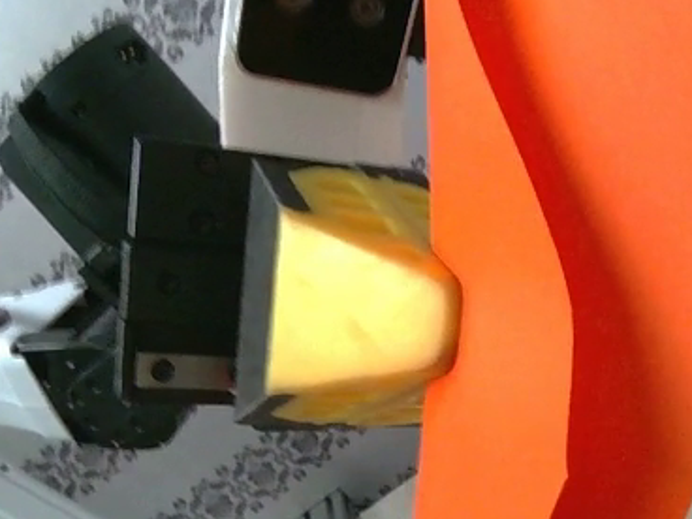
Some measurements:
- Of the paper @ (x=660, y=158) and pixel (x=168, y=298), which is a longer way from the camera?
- Pixel (x=168, y=298)
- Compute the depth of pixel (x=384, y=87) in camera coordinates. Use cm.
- 19.2 cm
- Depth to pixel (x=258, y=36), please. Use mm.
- 181 mm
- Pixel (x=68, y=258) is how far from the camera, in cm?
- 71.9 cm
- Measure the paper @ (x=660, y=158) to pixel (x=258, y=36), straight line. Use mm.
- 120 mm
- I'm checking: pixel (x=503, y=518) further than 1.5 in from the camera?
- Yes
